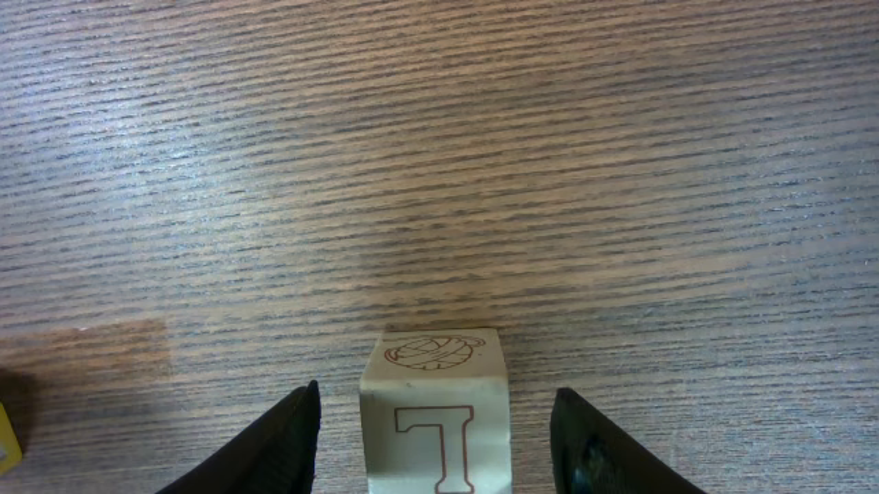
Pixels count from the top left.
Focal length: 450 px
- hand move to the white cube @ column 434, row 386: Right 0.0 cm / up 1.1 cm / back 0.5 cm.
